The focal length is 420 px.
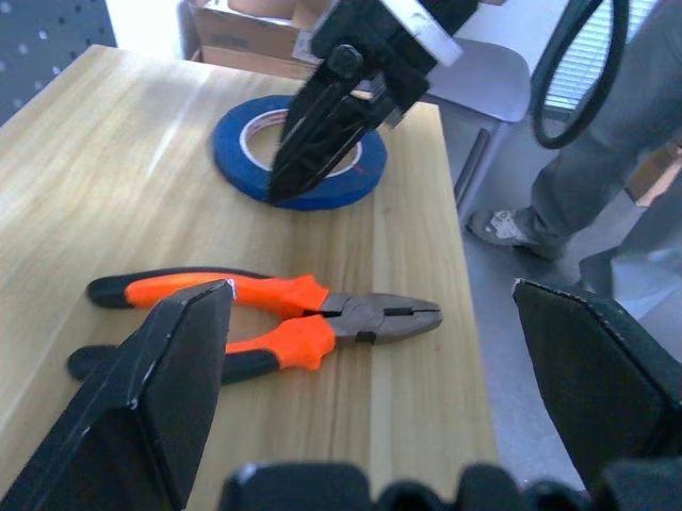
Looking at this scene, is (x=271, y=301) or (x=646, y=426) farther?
(x=271, y=301)

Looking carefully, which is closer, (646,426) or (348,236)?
(646,426)

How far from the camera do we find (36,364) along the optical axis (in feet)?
0.585

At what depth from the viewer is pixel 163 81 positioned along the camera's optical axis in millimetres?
340

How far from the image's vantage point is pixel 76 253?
0.719 feet

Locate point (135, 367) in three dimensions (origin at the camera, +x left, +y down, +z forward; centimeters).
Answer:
(3.1, 1.7, 6.4)

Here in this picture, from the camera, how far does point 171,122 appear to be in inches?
12.00

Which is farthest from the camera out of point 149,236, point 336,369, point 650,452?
point 149,236

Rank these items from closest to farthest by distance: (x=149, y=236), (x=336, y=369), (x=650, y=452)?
1. (x=650, y=452)
2. (x=336, y=369)
3. (x=149, y=236)

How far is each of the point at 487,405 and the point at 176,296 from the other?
0.528ft

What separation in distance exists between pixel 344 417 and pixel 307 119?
14.6cm

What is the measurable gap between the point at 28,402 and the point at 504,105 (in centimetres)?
84.7

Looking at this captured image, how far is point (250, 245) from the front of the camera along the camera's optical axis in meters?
0.239

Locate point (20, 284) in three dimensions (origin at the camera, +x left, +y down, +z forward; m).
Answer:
(0.157, 0.014, 0.203)

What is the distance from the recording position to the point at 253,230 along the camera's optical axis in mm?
246

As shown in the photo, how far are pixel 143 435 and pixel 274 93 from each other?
0.332 m

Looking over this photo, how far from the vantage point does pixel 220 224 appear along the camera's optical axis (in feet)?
0.806

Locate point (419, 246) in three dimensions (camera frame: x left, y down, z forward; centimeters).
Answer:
(-4.8, -0.7, 25.7)

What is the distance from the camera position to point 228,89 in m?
0.343

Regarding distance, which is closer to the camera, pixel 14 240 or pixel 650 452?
pixel 650 452

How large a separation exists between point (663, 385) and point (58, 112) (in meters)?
0.363

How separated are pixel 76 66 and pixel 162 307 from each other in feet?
1.177

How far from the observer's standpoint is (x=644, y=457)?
0.207 ft
